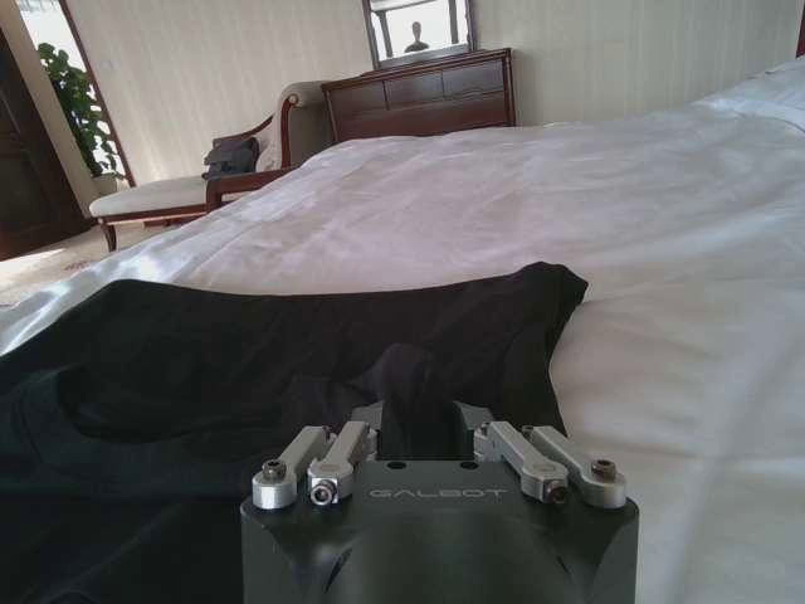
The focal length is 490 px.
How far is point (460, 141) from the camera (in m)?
1.281
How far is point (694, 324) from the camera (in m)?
0.325
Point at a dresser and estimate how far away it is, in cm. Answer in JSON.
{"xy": [445, 95], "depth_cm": 291.3}
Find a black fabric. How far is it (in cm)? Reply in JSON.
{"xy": [230, 157], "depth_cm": 335.8}
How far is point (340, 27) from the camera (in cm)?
334.1
